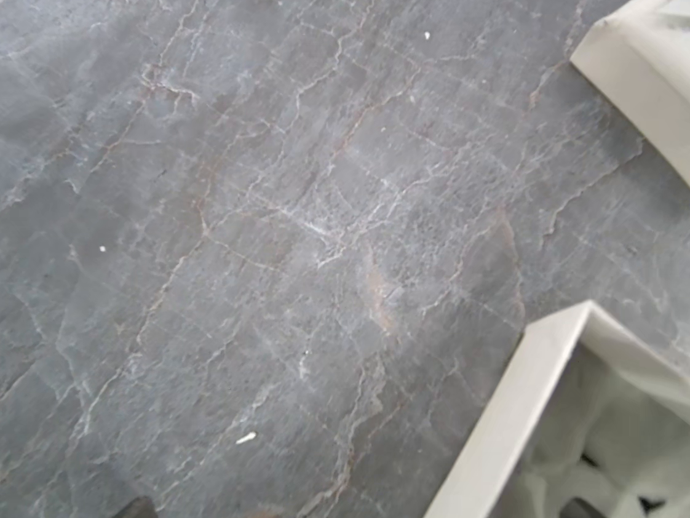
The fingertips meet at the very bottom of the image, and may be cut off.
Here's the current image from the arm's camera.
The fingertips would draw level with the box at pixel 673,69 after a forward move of 93 mm.
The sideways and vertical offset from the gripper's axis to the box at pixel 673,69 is 107 mm right and 83 mm up.
